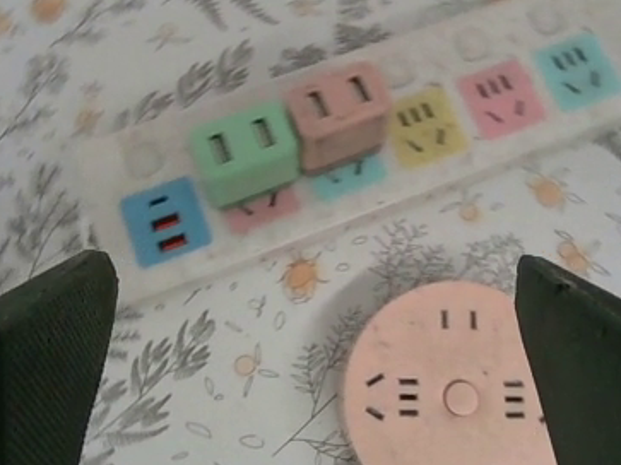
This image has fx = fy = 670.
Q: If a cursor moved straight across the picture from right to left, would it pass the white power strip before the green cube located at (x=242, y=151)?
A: yes
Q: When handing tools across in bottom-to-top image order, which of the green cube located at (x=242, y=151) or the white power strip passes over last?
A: the white power strip
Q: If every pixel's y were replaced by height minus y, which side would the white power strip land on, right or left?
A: right
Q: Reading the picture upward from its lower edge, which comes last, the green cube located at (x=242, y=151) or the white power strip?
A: the white power strip
